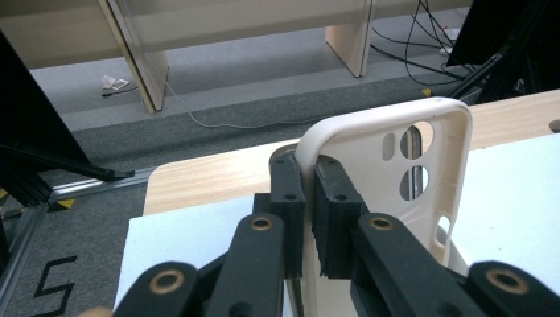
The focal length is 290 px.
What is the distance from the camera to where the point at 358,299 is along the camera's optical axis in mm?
68

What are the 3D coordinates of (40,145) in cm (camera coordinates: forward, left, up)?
(103.0, 86.7, 4.7)

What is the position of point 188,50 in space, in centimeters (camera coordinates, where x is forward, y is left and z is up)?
(217.7, 69.5, 82.3)

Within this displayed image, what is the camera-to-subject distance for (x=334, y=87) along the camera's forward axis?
1674mm

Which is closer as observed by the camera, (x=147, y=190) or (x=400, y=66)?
(x=147, y=190)

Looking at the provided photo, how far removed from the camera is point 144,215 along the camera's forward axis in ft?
0.976

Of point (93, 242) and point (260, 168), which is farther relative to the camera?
point (93, 242)

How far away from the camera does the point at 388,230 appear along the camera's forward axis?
2.60 inches

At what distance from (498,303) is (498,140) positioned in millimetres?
409

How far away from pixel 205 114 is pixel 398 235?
1600mm

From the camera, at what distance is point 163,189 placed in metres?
0.349

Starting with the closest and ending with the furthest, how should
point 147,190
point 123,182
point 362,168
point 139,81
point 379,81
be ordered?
point 362,168, point 147,190, point 123,182, point 139,81, point 379,81

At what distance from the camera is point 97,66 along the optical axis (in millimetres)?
2081

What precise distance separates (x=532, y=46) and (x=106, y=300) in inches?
71.50

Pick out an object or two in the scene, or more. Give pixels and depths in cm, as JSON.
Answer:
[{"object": "phone case", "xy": [403, 164], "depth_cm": 13.8}]

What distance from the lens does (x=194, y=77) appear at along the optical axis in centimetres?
189.1

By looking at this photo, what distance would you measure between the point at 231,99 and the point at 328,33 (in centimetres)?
91.1

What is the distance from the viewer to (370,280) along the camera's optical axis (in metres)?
0.066
